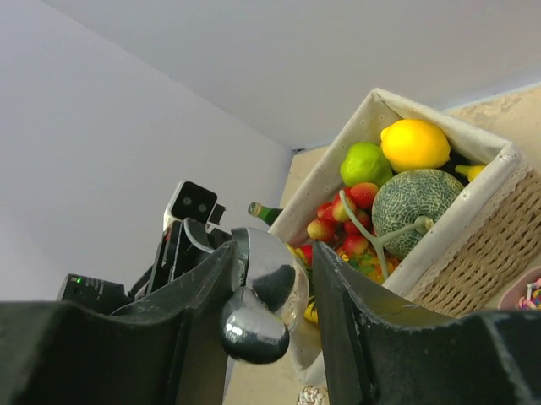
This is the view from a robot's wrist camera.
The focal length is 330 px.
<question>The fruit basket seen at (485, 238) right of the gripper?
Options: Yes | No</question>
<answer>Yes</answer>
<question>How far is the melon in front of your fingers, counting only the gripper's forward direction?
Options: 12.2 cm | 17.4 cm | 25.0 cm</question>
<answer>17.4 cm</answer>
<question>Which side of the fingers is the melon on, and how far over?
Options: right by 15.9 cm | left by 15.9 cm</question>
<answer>right by 15.9 cm</answer>
